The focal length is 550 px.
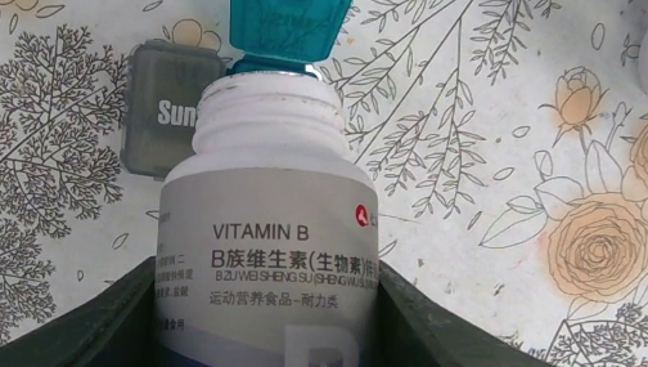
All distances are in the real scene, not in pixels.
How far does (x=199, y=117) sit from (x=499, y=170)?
0.116 meters

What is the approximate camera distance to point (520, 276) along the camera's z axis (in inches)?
8.18

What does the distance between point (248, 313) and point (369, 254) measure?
0.098 ft

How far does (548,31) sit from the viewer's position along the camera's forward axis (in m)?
0.193

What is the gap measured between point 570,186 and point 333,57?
9.6 centimetres

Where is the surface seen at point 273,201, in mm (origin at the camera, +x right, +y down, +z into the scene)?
(-10, 3, 105)

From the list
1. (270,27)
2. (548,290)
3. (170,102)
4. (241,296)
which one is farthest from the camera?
(548,290)

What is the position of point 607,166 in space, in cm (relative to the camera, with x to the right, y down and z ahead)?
(9.9, -0.6, 20.4)

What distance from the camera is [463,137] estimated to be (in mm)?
196

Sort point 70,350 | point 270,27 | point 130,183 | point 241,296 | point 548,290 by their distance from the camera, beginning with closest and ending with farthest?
1. point 70,350
2. point 241,296
3. point 270,27
4. point 130,183
5. point 548,290

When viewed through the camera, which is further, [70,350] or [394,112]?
[394,112]

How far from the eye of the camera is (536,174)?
0.202m

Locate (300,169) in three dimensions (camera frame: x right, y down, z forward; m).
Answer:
(-0.005, -0.003, 0.108)

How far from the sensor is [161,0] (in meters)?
0.176

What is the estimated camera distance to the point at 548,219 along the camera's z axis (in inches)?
8.08

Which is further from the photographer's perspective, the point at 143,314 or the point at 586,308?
the point at 586,308

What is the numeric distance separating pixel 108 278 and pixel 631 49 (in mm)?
197

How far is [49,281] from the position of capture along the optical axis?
0.187 meters

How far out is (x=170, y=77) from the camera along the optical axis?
6.23 inches

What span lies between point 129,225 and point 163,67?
0.199 ft

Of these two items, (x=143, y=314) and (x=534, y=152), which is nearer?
(x=143, y=314)

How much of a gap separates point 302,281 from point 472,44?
12.1 cm

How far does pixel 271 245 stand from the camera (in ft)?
0.338
